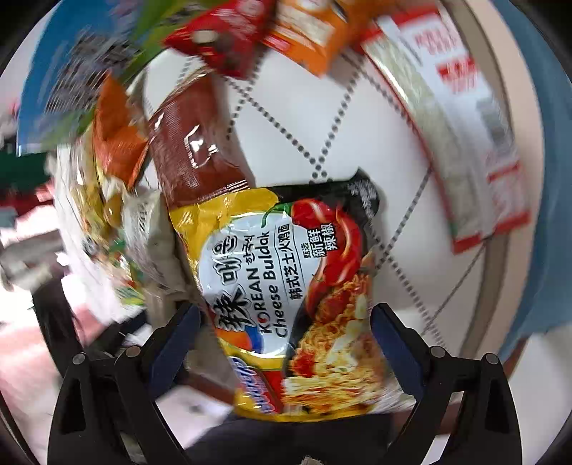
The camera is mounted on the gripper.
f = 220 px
* **the spot at pixel (x=389, y=180) or the spot at pixel (x=137, y=165) in front:** spot at pixel (x=389, y=180)
* **the spot at pixel (x=116, y=145) or the spot at pixel (x=385, y=98) in front:** spot at pixel (x=385, y=98)
* **the spot at pixel (x=413, y=150) or the spot at pixel (x=243, y=379) in front:** spot at pixel (x=413, y=150)
